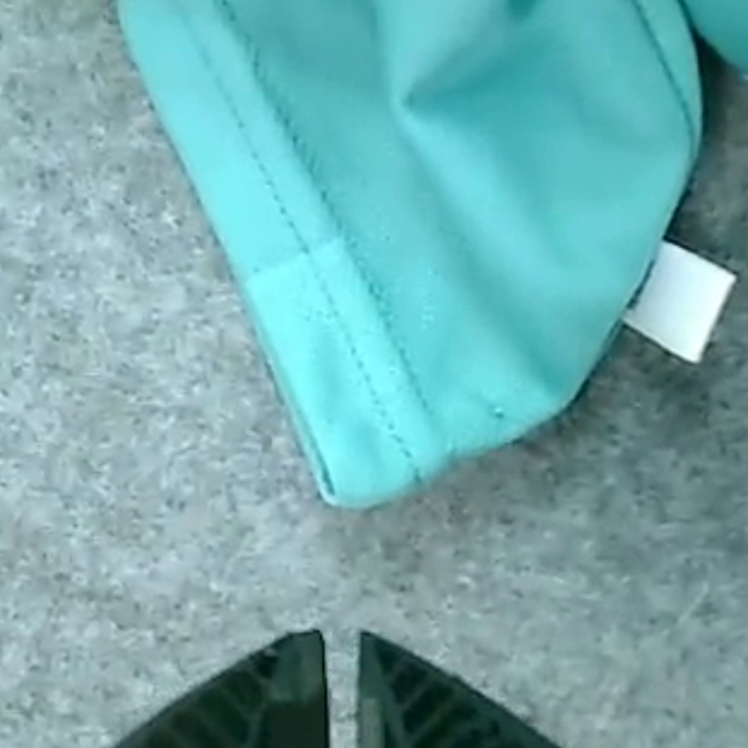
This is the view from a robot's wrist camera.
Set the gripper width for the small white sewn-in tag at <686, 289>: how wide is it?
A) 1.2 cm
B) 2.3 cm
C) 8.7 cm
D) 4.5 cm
A)
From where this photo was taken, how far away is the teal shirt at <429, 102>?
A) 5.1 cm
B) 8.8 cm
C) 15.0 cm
C)
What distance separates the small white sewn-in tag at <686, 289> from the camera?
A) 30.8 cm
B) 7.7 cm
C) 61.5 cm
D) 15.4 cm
D)
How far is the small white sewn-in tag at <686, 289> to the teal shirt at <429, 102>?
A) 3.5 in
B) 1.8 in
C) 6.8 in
B)
